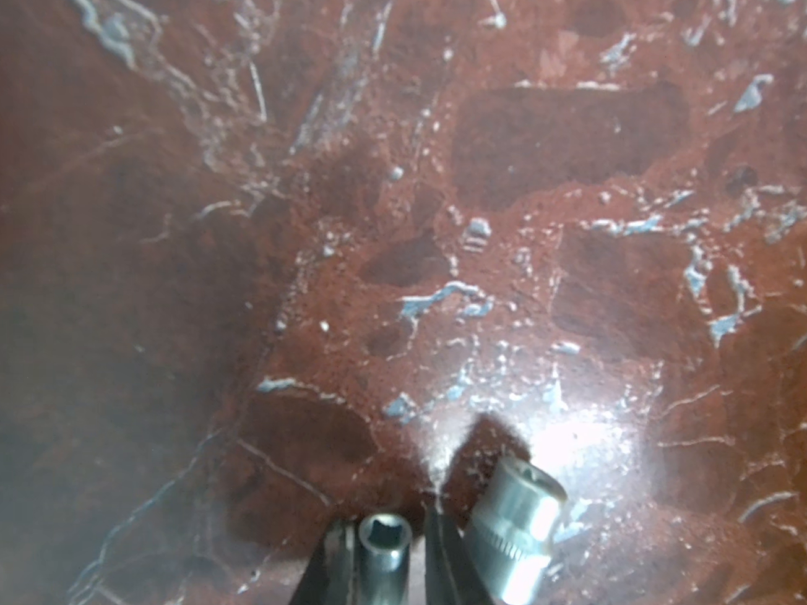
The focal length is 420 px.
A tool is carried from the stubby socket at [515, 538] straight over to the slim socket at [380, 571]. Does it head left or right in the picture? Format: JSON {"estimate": "left"}
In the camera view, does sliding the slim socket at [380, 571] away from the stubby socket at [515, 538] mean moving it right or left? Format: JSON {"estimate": "left"}
